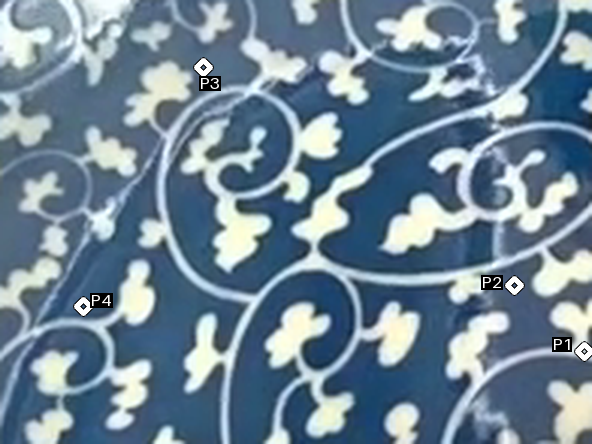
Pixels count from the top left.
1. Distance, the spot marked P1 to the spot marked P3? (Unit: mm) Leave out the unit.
72
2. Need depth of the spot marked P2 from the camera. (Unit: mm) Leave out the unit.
118
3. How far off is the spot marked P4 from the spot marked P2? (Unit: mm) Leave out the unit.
58
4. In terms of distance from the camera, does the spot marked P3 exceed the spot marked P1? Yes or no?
yes
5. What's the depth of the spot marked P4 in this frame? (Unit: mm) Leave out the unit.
140
